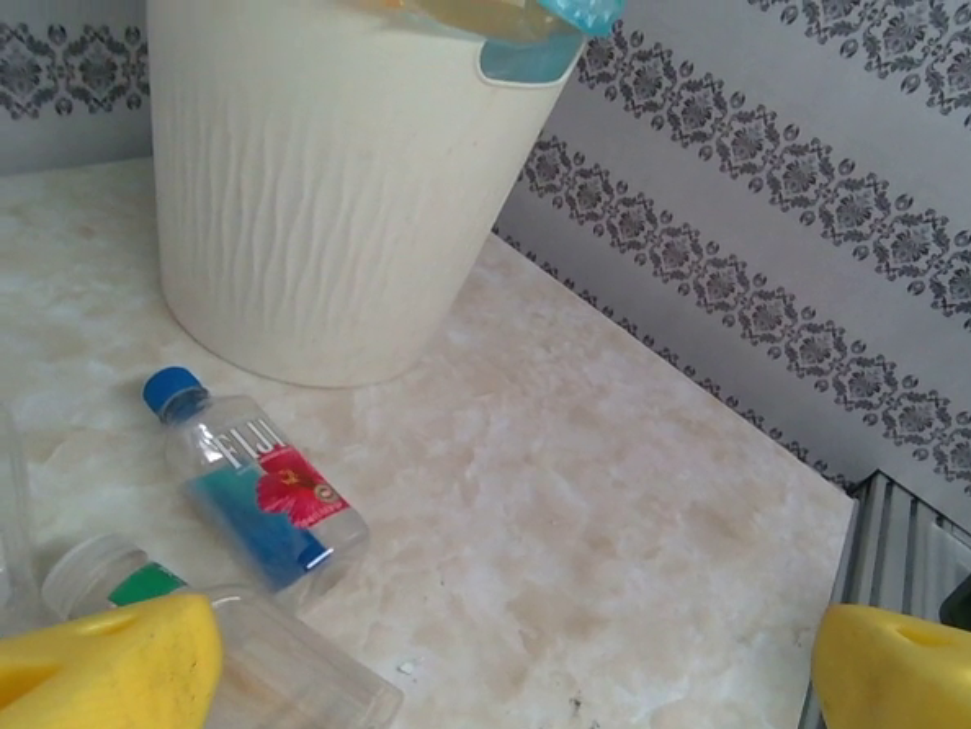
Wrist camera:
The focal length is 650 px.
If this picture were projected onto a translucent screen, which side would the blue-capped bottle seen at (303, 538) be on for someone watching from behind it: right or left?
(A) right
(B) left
A
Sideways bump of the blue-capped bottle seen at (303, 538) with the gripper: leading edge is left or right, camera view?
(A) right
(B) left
B
